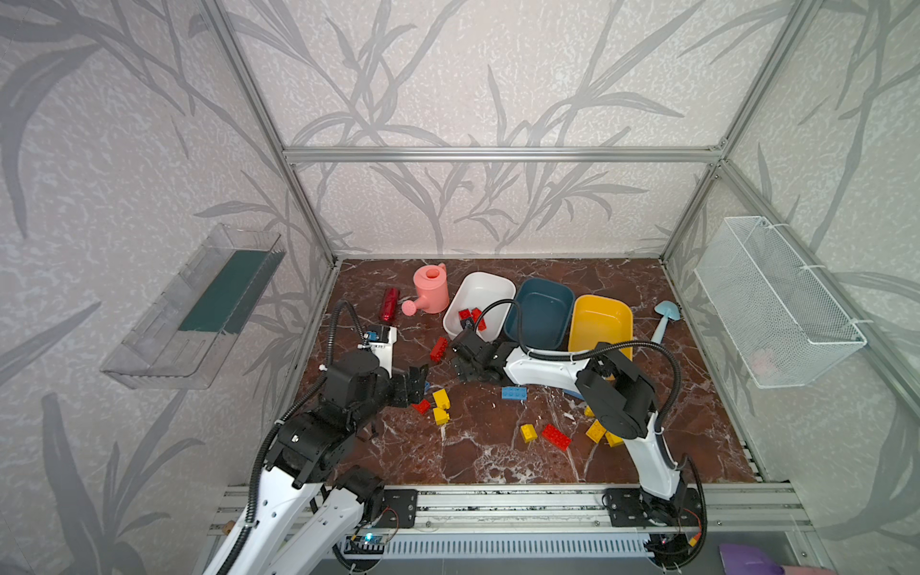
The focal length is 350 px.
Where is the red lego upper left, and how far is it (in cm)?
(436, 354), 96.5 cm
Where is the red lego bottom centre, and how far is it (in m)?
(552, 434), 0.832 m
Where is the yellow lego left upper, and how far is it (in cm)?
(442, 400), 87.6 cm
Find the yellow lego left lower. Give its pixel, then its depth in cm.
(442, 418), 86.0 cm
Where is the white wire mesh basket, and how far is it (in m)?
(782, 338), 0.772 m
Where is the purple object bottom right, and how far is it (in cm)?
(742, 559), 68.4 cm
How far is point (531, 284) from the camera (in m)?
1.075
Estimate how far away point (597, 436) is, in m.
0.841
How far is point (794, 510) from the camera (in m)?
0.762
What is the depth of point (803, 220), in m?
0.752
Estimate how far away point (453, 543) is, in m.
0.714
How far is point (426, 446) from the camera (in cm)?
83.5
